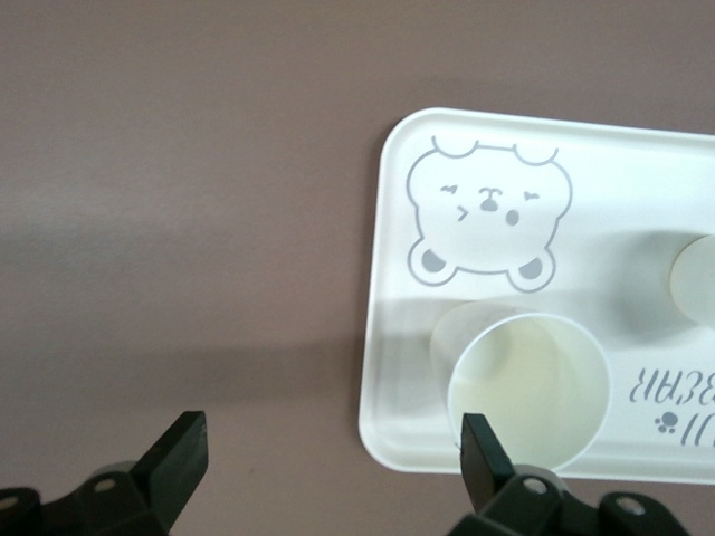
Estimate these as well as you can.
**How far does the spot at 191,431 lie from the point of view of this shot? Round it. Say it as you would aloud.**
Fourteen centimetres.

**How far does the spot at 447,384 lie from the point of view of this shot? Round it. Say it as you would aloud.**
Twenty centimetres.

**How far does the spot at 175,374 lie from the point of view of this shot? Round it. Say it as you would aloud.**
Twenty-seven centimetres.

